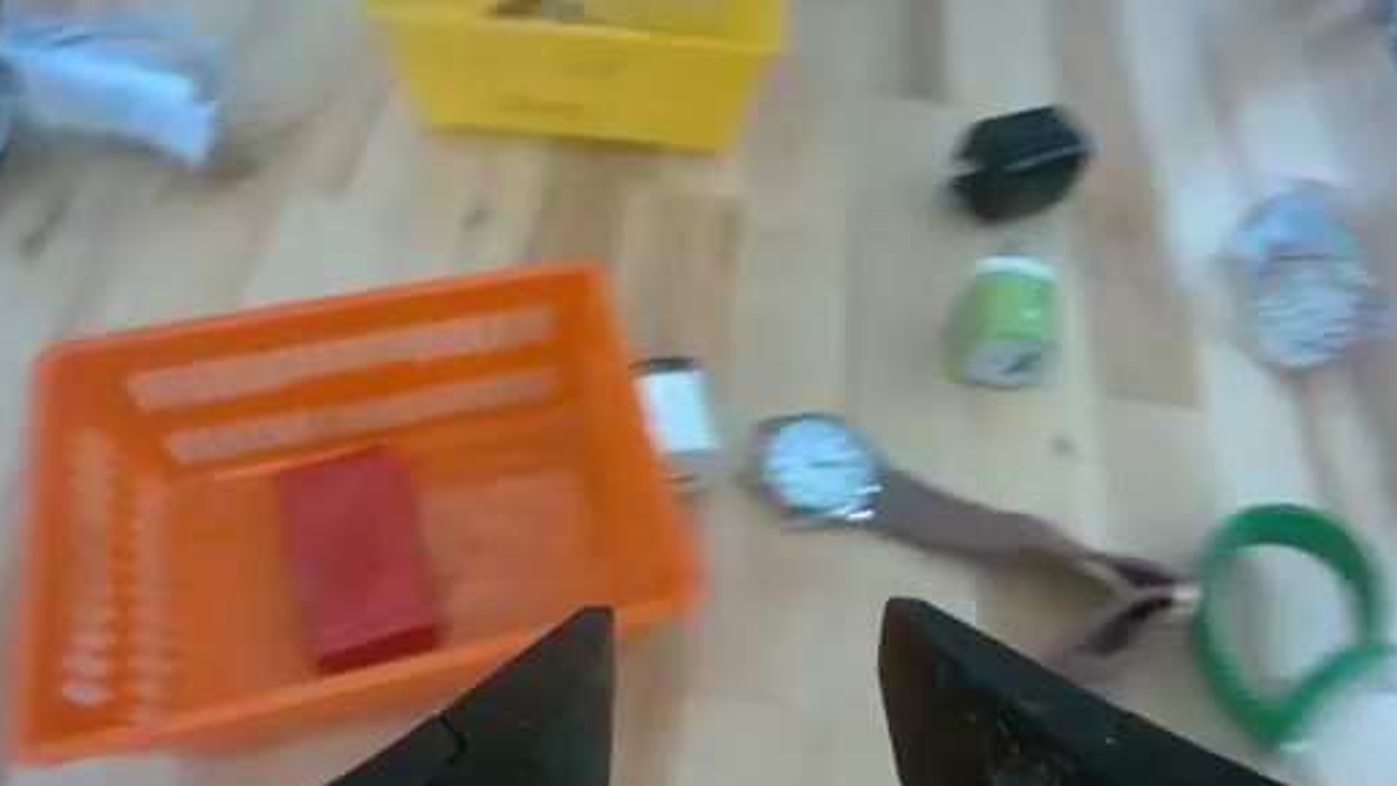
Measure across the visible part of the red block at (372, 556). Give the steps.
True span ≈ 3.6 cm
Edge pixels: (294, 575), (423, 544)
Apparent span = √((423 − 294)² + (575 − 544)²) = 133 px
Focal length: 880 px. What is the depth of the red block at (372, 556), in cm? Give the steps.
Depth = focal length × true span / apparent span = 880 × 3.6 / 133 = 23.8 cm
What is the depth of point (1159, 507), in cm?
29.9
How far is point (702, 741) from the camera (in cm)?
25.0
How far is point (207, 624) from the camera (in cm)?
25.4
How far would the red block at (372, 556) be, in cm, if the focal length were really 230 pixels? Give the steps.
Depth = focal length × true span / apparent span = 230 × 3.6 / 133 = 6.2 cm
